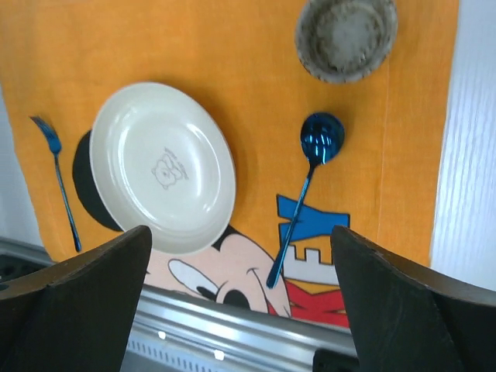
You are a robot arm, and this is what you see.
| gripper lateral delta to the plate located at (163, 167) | left: 9.6 cm |
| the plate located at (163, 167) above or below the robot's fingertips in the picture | above |
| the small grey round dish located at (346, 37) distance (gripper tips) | 19.4 cm |
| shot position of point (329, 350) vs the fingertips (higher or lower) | lower |
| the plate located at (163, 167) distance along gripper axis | 17.1 cm |
